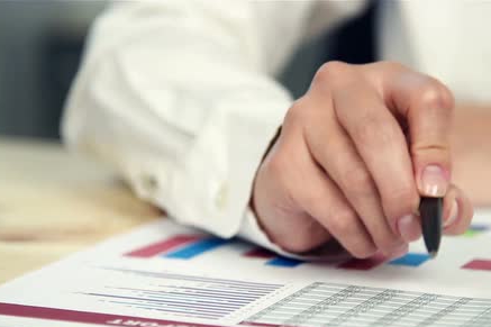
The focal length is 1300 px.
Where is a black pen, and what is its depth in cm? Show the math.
Pixel: (430, 223)
Edge pixels: (429, 197), (433, 256)
Size in pixels = sqrt((433 - 429)^2 + (256 - 197)^2) = 59 px
Actual size: about 2.4 cm
Distance = focal length * actual size / size in pixels = 1300 * 2.4 / 59 = 52.9 cm
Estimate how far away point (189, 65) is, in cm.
78.0
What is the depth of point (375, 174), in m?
0.539
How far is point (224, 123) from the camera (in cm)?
69.3
